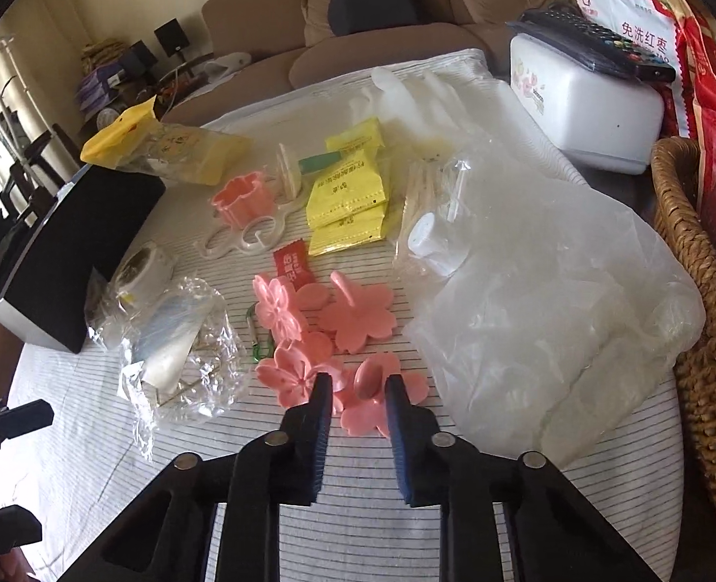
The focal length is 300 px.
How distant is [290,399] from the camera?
140 mm

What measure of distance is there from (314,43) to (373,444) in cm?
144.1

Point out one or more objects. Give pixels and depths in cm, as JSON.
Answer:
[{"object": "striped-cloth bench", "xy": [374, 530], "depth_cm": 10.2}]

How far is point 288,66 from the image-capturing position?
81.4cm

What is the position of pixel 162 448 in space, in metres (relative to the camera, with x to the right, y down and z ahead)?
(-0.126, 0.101, 0.145)

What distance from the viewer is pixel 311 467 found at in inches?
2.78

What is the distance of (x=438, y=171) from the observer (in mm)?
205

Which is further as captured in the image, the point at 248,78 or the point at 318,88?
the point at 248,78

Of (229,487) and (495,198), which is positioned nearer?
(229,487)

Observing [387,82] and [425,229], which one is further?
[387,82]

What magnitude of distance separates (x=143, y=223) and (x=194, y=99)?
34.94 inches

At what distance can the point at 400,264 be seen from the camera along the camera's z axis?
16.6cm

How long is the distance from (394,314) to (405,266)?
1.05 inches

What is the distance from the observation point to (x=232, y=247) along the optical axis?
0.233 meters

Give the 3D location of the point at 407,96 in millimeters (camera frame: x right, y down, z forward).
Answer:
(52, -203, 266)

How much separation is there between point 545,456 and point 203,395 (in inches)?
6.68

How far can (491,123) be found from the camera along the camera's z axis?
24.8 cm

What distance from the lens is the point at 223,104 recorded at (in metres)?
0.832
